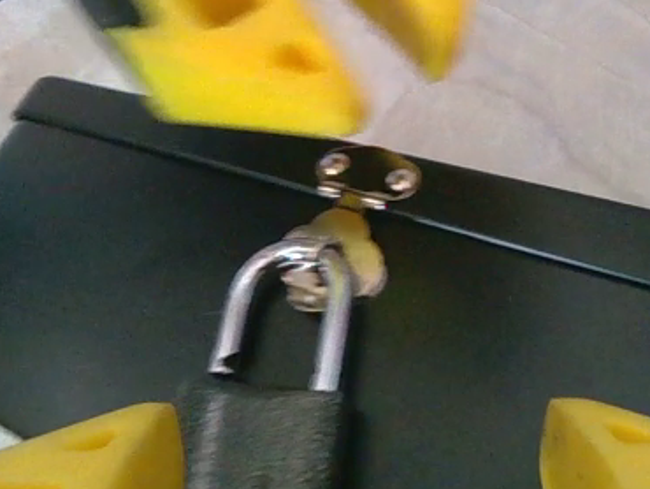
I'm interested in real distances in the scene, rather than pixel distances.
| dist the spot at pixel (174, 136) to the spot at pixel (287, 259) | 55 mm |
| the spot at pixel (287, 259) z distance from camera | 139 mm |
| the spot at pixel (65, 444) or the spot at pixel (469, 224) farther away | the spot at pixel (469, 224) |
